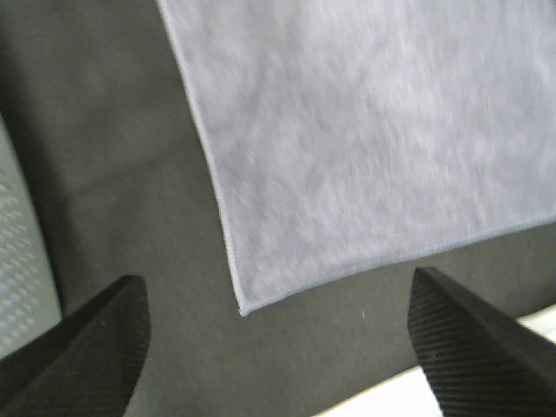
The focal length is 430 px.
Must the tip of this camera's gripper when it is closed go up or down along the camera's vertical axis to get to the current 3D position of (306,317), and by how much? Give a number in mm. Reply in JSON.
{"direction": "down", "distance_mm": 77}

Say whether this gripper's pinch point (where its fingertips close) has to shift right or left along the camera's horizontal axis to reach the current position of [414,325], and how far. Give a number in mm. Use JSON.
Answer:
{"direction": "right", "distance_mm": 38}

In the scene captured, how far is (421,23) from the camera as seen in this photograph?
34.5 centimetres

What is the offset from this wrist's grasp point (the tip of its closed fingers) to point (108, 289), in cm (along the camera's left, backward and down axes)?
(4.1, 1.5, -0.7)

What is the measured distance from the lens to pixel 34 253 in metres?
0.318

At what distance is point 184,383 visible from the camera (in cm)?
36.7

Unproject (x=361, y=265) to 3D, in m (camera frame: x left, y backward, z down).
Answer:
(-0.072, -0.361, 0.064)

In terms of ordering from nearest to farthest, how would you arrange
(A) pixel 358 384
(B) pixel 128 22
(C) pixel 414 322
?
(C) pixel 414 322
(B) pixel 128 22
(A) pixel 358 384

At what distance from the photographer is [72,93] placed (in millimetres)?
337

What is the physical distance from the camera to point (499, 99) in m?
0.355

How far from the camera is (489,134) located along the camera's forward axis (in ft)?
1.169

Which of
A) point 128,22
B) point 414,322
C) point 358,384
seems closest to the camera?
point 414,322

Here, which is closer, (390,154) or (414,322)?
(414,322)

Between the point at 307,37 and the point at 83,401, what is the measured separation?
12.12 inches

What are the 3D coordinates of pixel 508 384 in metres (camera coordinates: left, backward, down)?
(-0.040, -0.075, 0.034)

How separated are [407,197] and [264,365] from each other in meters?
0.187

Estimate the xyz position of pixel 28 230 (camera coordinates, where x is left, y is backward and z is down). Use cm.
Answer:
(18.2, -31.7, 3.0)

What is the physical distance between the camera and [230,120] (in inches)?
13.51

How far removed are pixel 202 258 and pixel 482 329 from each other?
0.291m

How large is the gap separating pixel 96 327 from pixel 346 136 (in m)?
0.286

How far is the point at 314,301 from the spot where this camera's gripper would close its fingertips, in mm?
254

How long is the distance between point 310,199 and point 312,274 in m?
0.064

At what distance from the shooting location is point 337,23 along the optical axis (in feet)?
1.110

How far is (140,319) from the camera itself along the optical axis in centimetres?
11.3

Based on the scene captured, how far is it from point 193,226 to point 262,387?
0.495 feet

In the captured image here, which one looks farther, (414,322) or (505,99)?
(505,99)

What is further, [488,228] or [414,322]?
[488,228]
